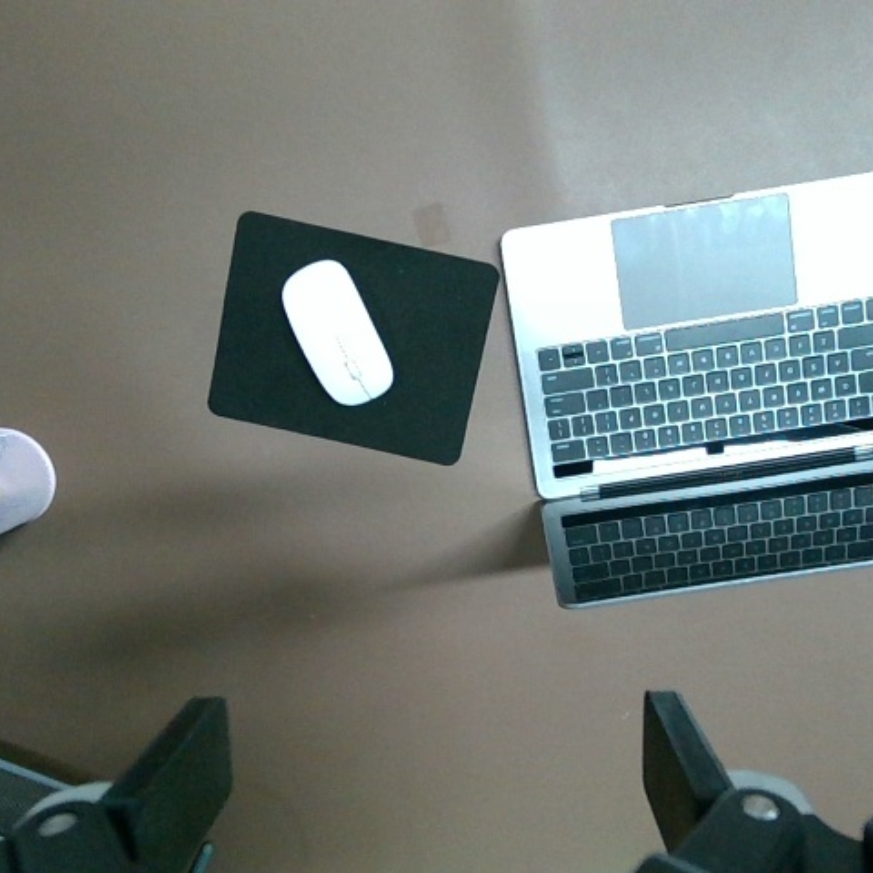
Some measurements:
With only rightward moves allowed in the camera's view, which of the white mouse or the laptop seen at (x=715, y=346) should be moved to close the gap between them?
the white mouse
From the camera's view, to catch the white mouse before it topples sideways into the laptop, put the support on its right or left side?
right
